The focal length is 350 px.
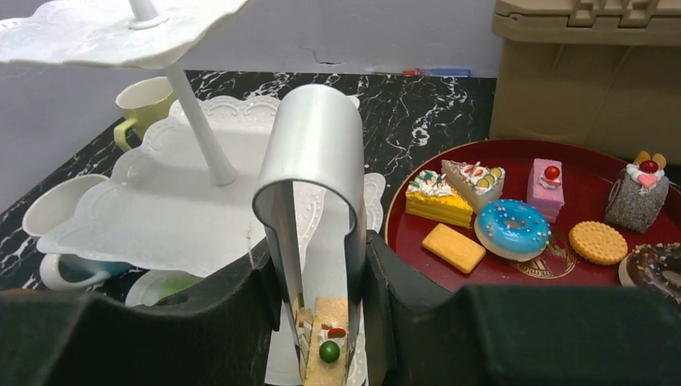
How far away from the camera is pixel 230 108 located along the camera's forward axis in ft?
1.119

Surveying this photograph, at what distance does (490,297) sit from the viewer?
0.034 metres

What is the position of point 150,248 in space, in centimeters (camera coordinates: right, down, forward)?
(-12.9, 3.5, 23.4)

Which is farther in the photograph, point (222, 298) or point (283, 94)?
point (283, 94)

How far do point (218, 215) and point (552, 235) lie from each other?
1.063 feet

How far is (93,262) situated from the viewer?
356 millimetres

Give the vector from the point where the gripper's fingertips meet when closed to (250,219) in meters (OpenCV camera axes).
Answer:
(-0.056, -0.001, 0.097)

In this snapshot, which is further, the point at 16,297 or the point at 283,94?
the point at 283,94

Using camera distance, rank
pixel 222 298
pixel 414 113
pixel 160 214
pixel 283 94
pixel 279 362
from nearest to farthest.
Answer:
pixel 222 298 < pixel 160 214 < pixel 279 362 < pixel 414 113 < pixel 283 94

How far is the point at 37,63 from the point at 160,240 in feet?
0.426

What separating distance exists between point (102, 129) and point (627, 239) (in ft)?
2.761

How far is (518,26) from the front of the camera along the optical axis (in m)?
0.331

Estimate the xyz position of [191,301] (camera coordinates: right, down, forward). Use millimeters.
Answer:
(-31, 22, 73)

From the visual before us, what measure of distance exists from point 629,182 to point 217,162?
379mm

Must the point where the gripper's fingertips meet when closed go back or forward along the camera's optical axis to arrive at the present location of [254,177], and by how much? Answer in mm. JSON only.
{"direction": "forward", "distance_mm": 129}

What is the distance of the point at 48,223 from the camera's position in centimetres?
36.5

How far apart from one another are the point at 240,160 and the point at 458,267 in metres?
0.227

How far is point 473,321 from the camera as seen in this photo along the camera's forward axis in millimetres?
35

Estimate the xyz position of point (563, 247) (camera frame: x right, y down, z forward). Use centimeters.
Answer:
(22.0, 5.0, 34.2)

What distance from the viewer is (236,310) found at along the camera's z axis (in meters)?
0.075

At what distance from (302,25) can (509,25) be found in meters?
0.438

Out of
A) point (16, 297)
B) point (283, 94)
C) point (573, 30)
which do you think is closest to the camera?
point (16, 297)

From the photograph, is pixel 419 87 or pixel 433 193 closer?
pixel 433 193

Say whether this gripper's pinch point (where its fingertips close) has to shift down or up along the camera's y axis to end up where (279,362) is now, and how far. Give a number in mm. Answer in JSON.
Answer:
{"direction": "down", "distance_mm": 121}

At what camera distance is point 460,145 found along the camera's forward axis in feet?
1.424

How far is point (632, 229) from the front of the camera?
1.132 ft

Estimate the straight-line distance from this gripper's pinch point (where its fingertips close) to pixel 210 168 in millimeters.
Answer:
157
